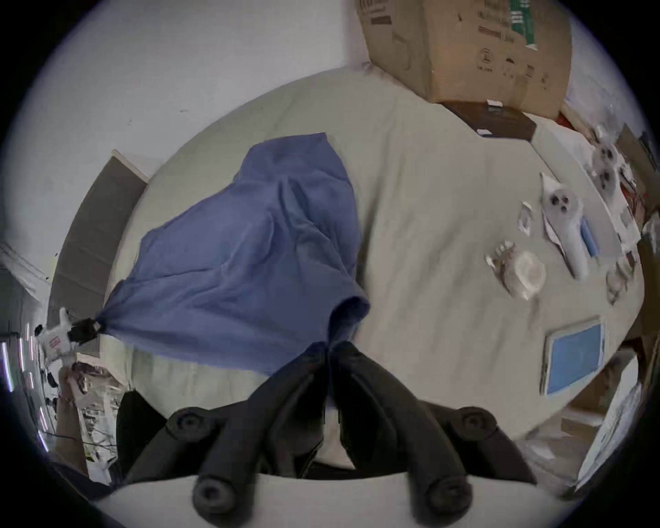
less depth (the spot at [377, 112] vs the spot at [393, 370]): the spot at [393, 370]
the spot at [235, 142] farther than the spot at [237, 393] by: 9.9 in
range to the spot at [350, 188]: 9.5 in
3D distance between the spot at [235, 142] and the spot at [350, 188]: 17.0 in
range to the spot at [264, 225]: 9.7 in
the spot at [377, 112] to the spot at [393, 370] straight line: 17.4 in
camera depth of the spot at [386, 392]: 2.4 in
the spot at [386, 392] ↔ the spot at [237, 393] distance: 8.7 in
